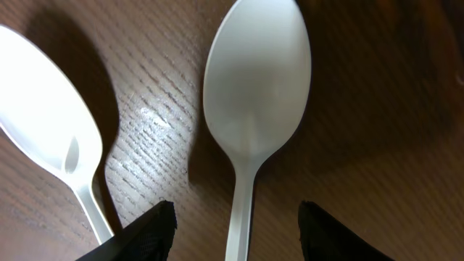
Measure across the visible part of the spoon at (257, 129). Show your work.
True size ≈ 3.5 cm
Endpoints: (209, 128), (293, 131)
Apparent size = sqrt((293 - 209)^2 + (131 - 128)^2) = 84 px
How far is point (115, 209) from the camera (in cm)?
11.8
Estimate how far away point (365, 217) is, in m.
0.12
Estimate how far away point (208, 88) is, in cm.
9.2
